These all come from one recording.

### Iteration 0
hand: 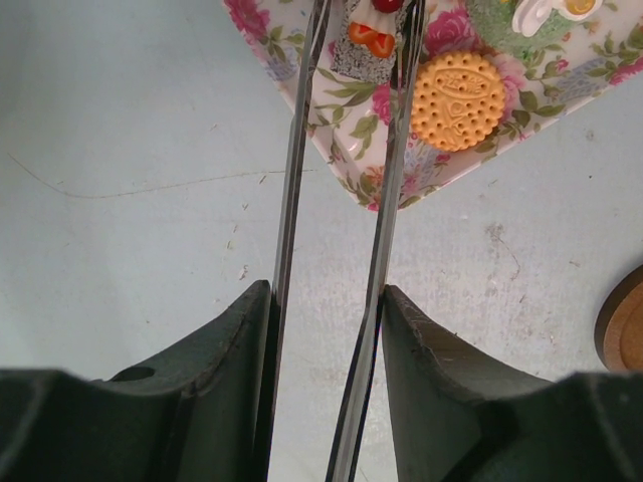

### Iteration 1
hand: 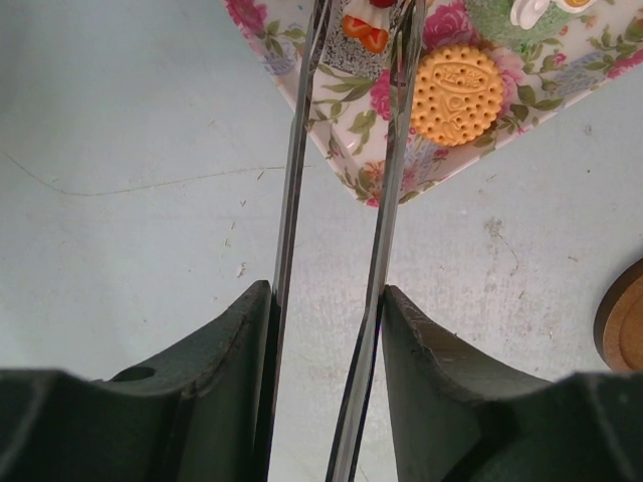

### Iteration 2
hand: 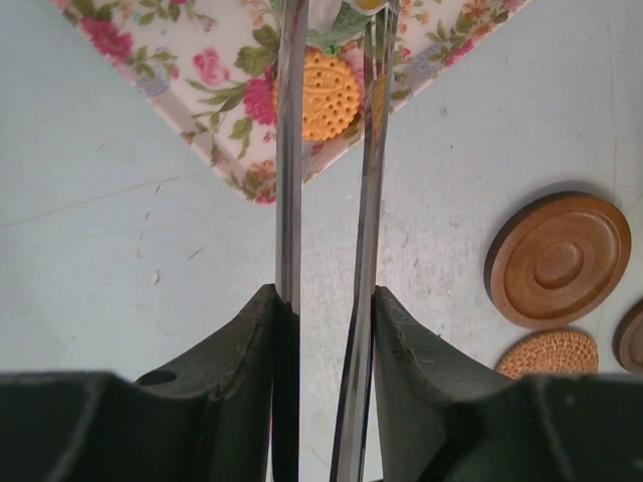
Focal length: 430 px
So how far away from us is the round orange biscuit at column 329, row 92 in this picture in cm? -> 23.8 cm
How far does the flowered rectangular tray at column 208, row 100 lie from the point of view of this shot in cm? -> 24.2 cm
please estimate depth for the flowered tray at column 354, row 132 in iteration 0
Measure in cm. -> 22.8 cm
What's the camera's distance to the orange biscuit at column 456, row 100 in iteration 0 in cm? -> 20.9 cm
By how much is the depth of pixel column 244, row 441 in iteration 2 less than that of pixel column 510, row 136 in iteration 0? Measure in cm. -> 14.2 cm
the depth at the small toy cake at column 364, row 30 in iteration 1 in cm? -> 16.9 cm
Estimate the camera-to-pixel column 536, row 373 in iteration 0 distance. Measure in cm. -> 29.2 cm
